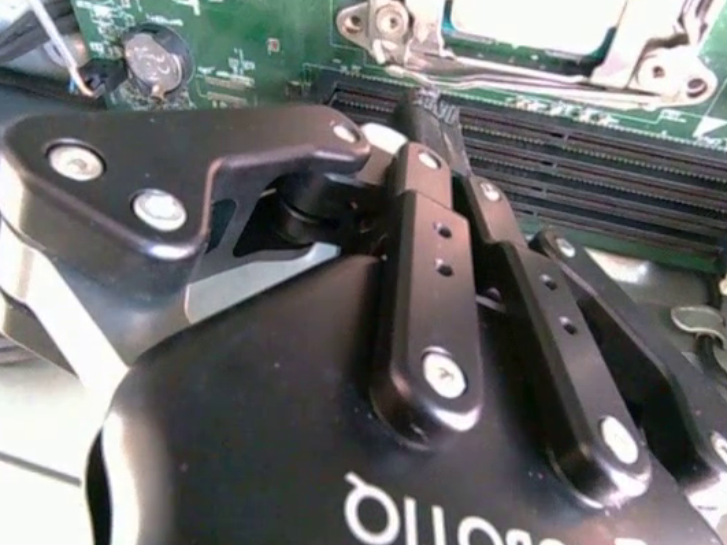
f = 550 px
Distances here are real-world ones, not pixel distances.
Let me check the distance from the point at [697, 54] to the point at [581, 349]. Tell me briefly.
Answer: That's roughly 10.3 centimeters.
Work out whether the point at [260, 169] or the point at [697, 54] is the more distant one. Tell me briefly.
Answer: The more distant is the point at [697, 54].
From the camera's point of view, which is nearer: the point at [248, 119] or the point at [518, 95]? Tell me briefly.
Answer: The point at [248, 119] is nearer.
Would the point at [623, 55] be farther from the viewpoint than the point at [73, 274]?
Answer: yep
